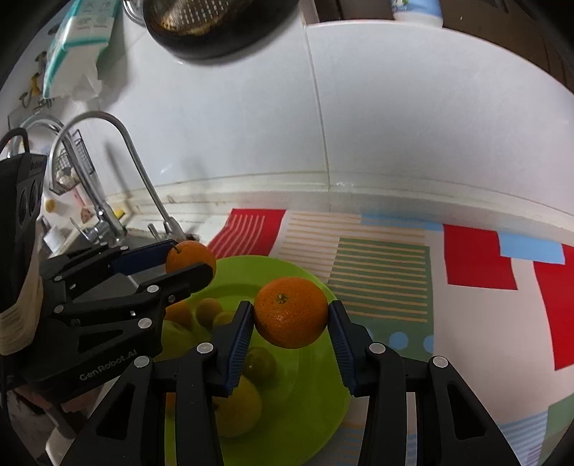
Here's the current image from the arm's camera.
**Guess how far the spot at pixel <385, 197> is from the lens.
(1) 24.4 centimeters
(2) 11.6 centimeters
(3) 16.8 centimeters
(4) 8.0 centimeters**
1

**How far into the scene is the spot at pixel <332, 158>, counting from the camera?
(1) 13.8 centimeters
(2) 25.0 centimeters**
2

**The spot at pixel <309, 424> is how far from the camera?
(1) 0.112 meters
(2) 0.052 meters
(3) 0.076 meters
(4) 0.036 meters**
1

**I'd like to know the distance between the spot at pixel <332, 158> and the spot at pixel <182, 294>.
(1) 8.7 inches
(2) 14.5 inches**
1

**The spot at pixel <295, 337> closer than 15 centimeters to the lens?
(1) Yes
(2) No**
1

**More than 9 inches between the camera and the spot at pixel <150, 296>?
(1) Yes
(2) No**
2

